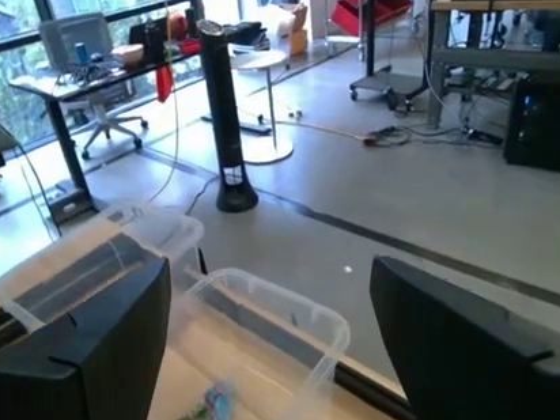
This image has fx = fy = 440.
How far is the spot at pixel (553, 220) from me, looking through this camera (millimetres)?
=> approximately 2273 millimetres
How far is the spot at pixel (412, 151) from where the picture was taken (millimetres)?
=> approximately 2986 millimetres
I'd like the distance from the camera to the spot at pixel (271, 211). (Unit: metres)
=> approximately 2.518 metres
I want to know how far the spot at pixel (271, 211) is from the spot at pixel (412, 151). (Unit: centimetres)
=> approximately 109.8 centimetres
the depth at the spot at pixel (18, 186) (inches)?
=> approximately 115.8 inches
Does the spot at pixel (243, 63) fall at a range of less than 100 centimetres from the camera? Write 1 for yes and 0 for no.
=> 0
